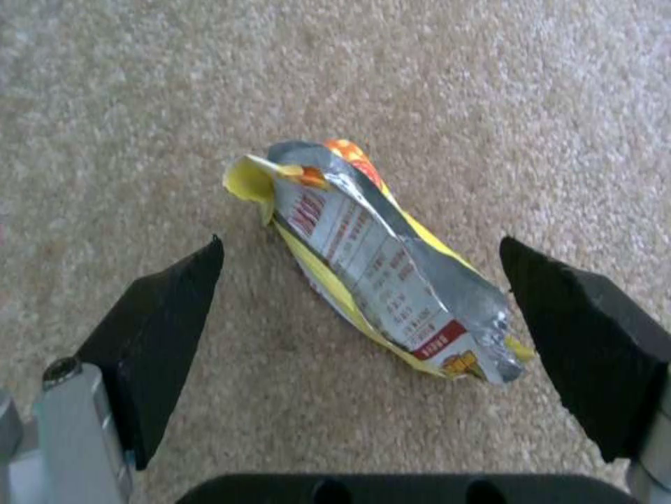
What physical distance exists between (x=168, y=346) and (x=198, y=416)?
0.153 feet

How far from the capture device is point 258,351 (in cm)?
12.8

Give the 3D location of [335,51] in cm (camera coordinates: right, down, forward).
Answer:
(0.0, -7.1, 16.2)

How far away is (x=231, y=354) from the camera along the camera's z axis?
0.127 metres

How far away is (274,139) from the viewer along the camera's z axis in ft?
0.490

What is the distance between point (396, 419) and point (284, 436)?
4.1cm

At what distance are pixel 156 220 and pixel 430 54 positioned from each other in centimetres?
13.7

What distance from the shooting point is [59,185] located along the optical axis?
0.137 meters

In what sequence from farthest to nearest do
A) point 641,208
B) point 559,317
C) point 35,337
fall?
point 641,208 → point 35,337 → point 559,317

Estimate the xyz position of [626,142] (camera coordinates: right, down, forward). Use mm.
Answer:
(142, -40, 165)

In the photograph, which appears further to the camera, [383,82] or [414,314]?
[383,82]

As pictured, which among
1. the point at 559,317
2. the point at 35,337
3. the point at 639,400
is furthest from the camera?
the point at 35,337

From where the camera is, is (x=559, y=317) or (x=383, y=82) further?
(x=383, y=82)

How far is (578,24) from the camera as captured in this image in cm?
18.0

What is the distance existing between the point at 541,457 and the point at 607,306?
66 mm

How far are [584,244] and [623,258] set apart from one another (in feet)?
0.058

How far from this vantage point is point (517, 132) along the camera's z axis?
0.159 metres

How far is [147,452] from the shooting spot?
74 mm

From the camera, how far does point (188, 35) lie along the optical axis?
158mm

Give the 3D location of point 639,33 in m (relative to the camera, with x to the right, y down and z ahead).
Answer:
(0.164, -0.088, 0.183)

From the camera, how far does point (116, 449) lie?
6.6 cm

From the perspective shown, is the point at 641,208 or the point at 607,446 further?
the point at 641,208

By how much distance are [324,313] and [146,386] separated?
0.070 meters
